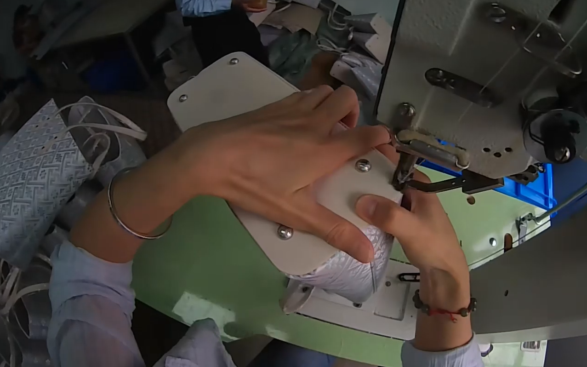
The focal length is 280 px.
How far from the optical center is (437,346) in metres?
0.23

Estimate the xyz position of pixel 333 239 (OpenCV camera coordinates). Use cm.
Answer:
(2.6, 3.5, 17.7)

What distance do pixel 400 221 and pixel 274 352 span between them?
0.56m

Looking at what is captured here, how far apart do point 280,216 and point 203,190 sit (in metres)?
0.05

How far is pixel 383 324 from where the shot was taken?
1.796 ft

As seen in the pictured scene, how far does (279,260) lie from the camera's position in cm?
19.7

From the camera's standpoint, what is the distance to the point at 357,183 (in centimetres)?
20.6

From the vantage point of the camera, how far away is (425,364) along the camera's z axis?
9.38 inches

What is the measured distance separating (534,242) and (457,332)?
0.35m

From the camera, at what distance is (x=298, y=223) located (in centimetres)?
18.1

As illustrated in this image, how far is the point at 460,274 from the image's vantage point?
209 mm

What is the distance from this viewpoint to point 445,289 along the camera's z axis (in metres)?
0.22

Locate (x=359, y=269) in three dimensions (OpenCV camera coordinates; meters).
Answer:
(0.057, 0.075, 0.236)

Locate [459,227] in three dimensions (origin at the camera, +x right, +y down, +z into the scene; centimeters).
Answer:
(44.5, 11.2, 66.4)

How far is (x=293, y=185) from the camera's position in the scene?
7.30 inches
